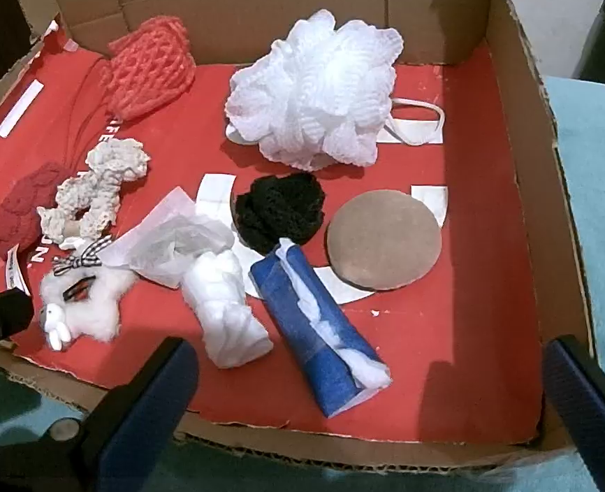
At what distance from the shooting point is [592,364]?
79mm

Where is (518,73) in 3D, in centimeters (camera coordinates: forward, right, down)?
(16.7, 9.7, -7.9)

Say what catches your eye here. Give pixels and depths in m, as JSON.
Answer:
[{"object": "white roll", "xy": [223, 314], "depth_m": 0.172}, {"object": "black scrunchie", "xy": [279, 210], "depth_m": 0.188}, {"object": "blue packet", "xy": [318, 328], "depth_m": 0.166}]

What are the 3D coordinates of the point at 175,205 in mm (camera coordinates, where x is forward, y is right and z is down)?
(218, -67, -20)

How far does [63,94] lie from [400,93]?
0.868ft

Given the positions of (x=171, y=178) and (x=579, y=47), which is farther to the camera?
(x=579, y=47)

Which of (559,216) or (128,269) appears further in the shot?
(128,269)

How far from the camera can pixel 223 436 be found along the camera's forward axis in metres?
0.133

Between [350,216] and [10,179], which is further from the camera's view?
[10,179]

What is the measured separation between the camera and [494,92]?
0.699 feet

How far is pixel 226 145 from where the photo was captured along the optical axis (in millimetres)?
258

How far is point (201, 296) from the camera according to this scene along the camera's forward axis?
180mm

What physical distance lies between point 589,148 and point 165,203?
10.02 inches

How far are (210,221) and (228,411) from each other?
9.9 centimetres

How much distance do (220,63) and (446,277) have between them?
0.244 m

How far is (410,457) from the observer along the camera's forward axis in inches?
4.84

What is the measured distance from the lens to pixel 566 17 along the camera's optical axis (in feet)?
2.820

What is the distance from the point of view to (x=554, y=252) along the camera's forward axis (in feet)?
0.399
